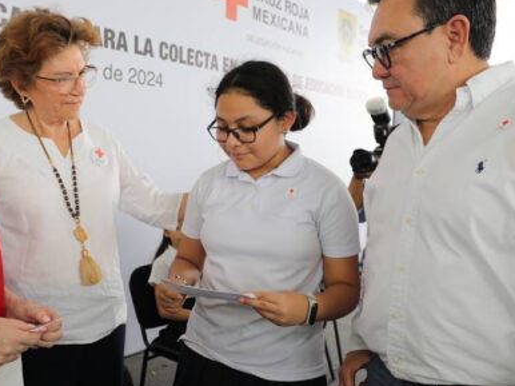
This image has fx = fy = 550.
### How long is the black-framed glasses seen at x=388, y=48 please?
around 13.3 cm

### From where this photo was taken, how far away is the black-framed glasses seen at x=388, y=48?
around 84.4 cm

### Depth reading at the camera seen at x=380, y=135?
around 187.2 cm

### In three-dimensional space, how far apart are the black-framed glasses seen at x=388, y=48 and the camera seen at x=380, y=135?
around 107.9 cm

